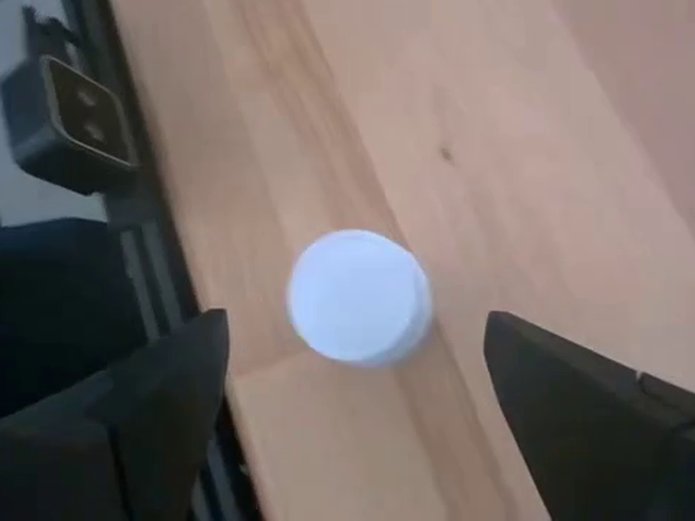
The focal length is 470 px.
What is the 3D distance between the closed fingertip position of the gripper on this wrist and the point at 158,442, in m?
0.052

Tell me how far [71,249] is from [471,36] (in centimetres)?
21.1

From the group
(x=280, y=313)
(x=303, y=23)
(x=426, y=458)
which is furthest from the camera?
(x=303, y=23)

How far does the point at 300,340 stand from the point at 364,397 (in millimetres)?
32

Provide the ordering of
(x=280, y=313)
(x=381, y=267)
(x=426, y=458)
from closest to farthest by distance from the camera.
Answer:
(x=381, y=267)
(x=426, y=458)
(x=280, y=313)

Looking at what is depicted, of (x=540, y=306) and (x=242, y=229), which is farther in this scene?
(x=242, y=229)

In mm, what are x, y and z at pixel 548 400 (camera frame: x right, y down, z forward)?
(35, 24, 85)

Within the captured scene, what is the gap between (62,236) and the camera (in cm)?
23.1

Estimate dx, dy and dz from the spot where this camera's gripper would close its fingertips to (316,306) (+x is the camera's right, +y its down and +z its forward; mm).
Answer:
(-11, -6, 12)

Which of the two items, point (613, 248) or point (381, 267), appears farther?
point (613, 248)

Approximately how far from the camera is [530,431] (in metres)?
0.091

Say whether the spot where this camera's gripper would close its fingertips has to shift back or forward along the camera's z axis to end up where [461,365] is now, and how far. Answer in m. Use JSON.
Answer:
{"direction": "forward", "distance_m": 0.059}

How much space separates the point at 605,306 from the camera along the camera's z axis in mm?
163

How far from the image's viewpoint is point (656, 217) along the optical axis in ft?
0.542

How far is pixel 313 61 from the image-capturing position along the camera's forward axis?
0.693 ft

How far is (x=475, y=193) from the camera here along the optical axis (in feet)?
0.593

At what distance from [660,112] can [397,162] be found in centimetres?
9.3

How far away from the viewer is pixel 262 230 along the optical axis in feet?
0.651

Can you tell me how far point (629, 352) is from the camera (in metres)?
0.158

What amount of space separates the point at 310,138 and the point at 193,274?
7.9 cm

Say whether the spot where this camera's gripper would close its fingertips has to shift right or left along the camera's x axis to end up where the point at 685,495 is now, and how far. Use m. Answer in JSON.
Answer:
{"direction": "right", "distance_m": 0.038}

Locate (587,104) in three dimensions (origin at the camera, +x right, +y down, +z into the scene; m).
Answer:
(0.088, -0.057, 0.179)

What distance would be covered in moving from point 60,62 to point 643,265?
234mm

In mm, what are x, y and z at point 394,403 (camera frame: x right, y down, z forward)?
(17, 51, 170)

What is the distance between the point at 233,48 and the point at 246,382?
0.515 feet

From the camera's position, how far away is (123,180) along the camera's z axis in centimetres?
20.2

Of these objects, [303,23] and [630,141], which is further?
[303,23]
